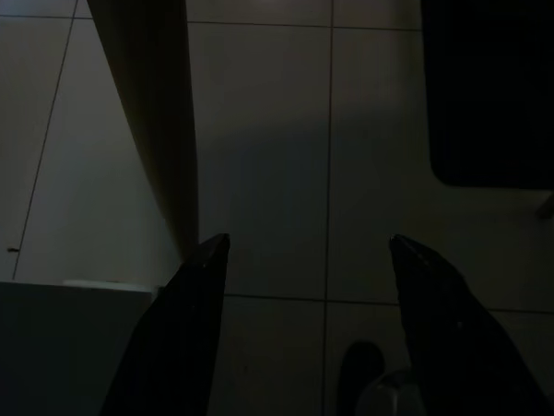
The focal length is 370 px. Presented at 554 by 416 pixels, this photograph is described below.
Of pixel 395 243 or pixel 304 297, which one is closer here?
pixel 395 243

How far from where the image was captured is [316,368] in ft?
2.163

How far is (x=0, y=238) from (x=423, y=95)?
0.931 meters

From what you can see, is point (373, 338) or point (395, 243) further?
point (373, 338)

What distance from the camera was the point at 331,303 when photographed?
2.248ft

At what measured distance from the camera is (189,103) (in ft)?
0.834

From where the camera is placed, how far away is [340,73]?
0.817 m

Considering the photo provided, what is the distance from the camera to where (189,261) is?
0.101 m

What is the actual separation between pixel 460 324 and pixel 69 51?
1018 mm

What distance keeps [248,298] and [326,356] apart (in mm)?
175

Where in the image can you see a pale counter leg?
[154, 121]

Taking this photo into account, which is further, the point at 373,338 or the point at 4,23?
the point at 4,23

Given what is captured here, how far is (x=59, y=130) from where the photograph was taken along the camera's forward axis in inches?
31.79

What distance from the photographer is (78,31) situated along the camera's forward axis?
87.4cm

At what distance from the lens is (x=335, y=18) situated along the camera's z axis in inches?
33.57

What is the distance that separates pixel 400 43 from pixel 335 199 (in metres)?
0.405

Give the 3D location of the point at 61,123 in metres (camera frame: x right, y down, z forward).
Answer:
(-0.472, -0.185, 0.812)

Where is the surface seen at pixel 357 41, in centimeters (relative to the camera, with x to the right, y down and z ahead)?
(18.4, -37.9, 83.6)
